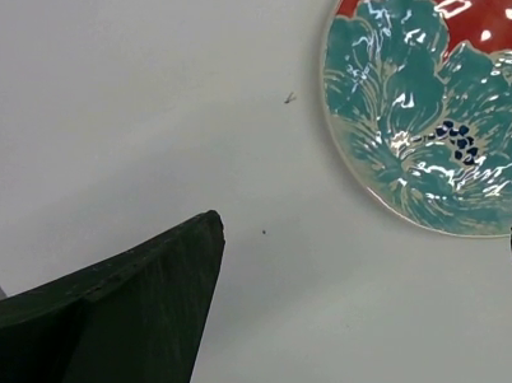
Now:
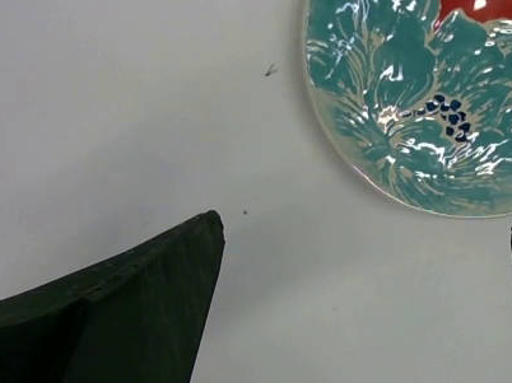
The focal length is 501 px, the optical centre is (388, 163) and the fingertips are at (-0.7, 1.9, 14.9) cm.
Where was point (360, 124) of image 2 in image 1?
[374, 148]
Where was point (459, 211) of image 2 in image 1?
[467, 231]
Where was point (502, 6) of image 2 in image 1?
[506, 38]
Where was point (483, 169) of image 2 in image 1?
[490, 191]
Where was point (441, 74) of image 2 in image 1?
[450, 101]
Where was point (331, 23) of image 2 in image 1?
[348, 55]
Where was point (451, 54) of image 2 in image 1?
[459, 82]
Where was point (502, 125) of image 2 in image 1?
[508, 149]
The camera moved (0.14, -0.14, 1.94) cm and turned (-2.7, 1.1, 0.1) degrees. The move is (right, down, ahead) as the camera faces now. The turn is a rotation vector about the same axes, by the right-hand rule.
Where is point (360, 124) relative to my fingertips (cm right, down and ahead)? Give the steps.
In image 1: (374, 148)
Lens distortion: small
With the camera's turn undone = (374, 148) rotated by (2.7, -1.1, -0.1) degrees = (364, 124)
Disparity in x = 364 - 360 = 4 px, too small to triangulate
Estimated depth ≈ 31.3 cm
Right of the camera = (x - centre x) · depth / focal length = (360 - 388) · 31.3 / 501 = -1.7 cm
Down from the camera = (y - centre y) · depth / focal length = (124 - 163) · 31.3 / 501 = -2.4 cm
Offset = (right, down, depth) - fingertips = (-1.7, -2.4, 31.3) - (-0.7, 1.9, 14.9) = (-1.0, -4.3, 16.4) cm
Between the fingers? no
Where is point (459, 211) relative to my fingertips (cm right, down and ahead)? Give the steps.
In image 1: (467, 231)
Lens distortion: small
With the camera's turn undone = (467, 231) rotated by (2.7, -1.1, -0.1) degrees = (457, 207)
Disparity in y = 207 - 211 = -4 px, too small to triangulate
Estimated depth ≈ 32.5 cm
Right of the camera = (x - centre x) · depth / focal length = (459 - 388) · 32.5 / 501 = 4.6 cm
Down from the camera = (y - centre y) · depth / focal length = (211 - 163) · 32.5 / 501 = 3.1 cm
Offset = (right, down, depth) - fingertips = (4.6, 3.1, 32.5) - (-0.7, 1.9, 14.9) = (5.3, 1.2, 17.6) cm
Between the fingers? no
